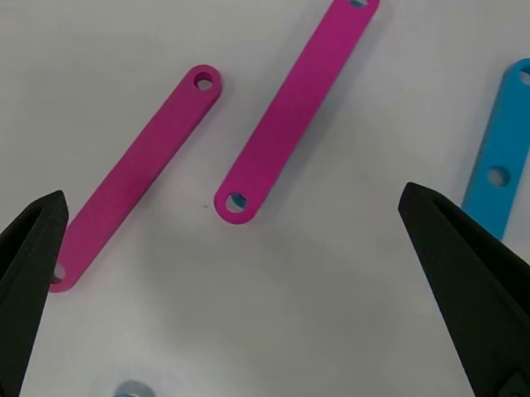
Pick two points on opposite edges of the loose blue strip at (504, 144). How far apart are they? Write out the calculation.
Real span ≈ 2.0 cm
Opposite edges: (483, 138), (528, 152)
Span in pixels = √((528 − 483)² + (152 − 138)²) = 47 px
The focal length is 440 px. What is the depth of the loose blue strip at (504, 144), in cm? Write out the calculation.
Depth = focal length × real span / span in pixels = 440 × 2.0 / 47 = 18.7 cm
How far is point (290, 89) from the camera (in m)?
0.195
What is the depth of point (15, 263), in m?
0.094
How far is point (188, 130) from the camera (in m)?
0.202
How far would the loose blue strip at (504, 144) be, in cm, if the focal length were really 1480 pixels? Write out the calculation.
Depth = focal length × real span / span in pixels = 1480 × 2.0 / 47 = 63.0 cm
